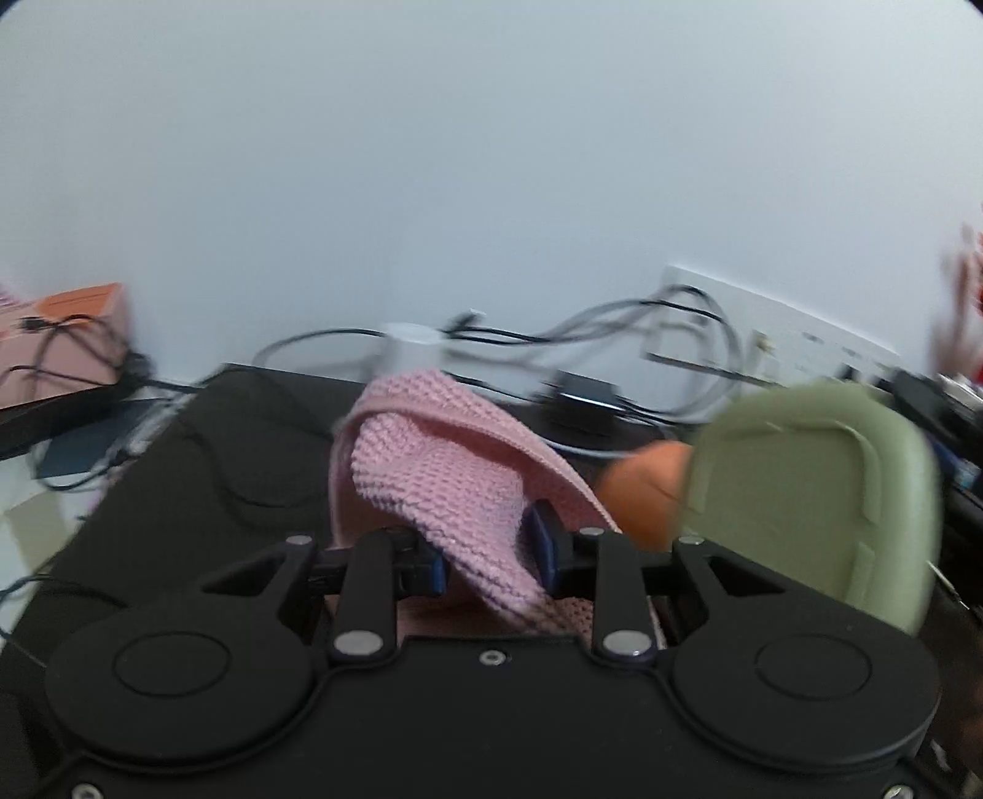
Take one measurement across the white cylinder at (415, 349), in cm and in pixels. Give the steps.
Actual span ≈ 4.7 cm
Edge pixels: (382, 349), (444, 349)
Apparent span = 444 − 382 = 62 px
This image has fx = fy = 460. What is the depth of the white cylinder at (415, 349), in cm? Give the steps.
Depth = focal length × actual span / apparent span = 460 × 4.7 / 62 = 34.9 cm
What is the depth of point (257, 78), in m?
0.311
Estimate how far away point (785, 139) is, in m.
0.363
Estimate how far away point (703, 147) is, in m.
0.369
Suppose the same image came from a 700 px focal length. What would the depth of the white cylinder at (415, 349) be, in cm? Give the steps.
Depth = focal length × actual span / apparent span = 700 × 4.7 / 62 = 53.1 cm
